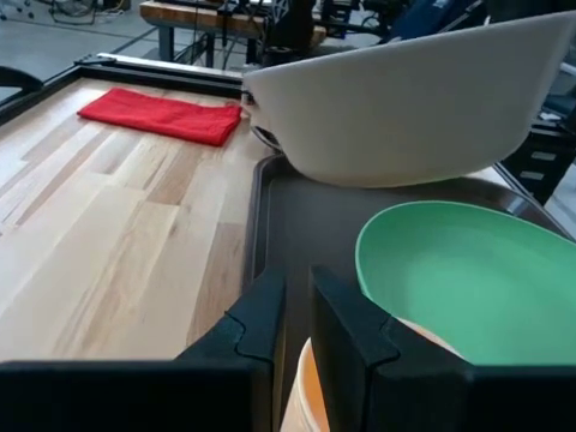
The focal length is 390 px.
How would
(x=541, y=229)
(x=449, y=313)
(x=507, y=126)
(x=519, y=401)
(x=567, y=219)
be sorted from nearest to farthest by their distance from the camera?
1. (x=519, y=401)
2. (x=507, y=126)
3. (x=449, y=313)
4. (x=541, y=229)
5. (x=567, y=219)

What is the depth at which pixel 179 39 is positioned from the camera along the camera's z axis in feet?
6.449

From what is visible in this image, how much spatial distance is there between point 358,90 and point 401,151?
0.035 m

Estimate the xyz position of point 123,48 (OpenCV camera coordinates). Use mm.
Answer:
(-1763, -1786, 4040)

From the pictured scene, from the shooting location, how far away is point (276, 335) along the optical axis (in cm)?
7.2

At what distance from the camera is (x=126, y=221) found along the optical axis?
38.3 centimetres

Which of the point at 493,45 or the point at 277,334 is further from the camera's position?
the point at 493,45

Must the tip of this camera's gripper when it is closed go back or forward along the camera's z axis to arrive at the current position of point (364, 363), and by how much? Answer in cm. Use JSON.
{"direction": "back", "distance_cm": 4.3}

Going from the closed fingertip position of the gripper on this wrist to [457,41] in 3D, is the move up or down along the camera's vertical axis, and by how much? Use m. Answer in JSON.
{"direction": "up", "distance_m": 0.086}

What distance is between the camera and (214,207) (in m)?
0.432

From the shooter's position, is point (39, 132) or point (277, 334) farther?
point (39, 132)

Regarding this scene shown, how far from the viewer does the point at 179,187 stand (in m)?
0.451

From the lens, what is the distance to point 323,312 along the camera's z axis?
0.090 m

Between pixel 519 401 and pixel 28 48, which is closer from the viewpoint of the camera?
pixel 519 401

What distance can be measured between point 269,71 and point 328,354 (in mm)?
143

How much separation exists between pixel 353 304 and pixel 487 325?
12.14 inches

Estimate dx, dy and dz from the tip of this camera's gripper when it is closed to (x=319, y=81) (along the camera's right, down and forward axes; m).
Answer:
(0.010, -0.079, 0.063)

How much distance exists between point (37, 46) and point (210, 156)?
13.995ft

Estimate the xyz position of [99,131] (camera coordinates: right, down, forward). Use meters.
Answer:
(-0.272, -0.121, 0.542)

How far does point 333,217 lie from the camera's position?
0.450 meters

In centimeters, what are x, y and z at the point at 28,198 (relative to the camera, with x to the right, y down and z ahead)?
(-27.1, -1.8, 38.7)

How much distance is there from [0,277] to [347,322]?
1.080 feet

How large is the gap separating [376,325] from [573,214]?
9.537ft

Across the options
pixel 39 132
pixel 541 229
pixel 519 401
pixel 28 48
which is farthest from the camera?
pixel 28 48

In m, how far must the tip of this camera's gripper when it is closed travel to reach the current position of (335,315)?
0.030

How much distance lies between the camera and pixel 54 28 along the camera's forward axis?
4391mm

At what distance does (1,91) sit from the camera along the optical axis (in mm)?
570
